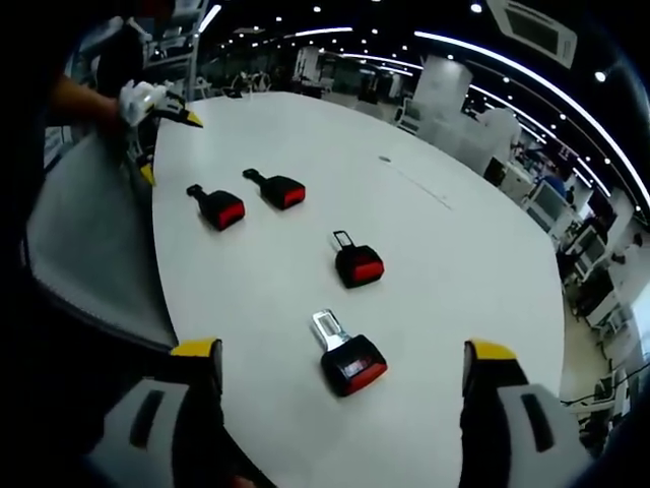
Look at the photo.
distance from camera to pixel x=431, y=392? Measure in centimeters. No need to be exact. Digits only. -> 18
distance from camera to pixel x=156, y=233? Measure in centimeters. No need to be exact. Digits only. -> 25
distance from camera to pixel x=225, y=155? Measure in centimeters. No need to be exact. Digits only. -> 45
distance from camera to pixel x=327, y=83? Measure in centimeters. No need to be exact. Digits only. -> 377
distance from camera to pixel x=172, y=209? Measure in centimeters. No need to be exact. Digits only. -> 29
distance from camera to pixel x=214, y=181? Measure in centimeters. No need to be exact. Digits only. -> 36
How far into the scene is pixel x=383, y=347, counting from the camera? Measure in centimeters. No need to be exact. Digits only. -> 21
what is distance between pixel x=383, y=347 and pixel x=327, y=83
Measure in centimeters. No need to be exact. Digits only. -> 522
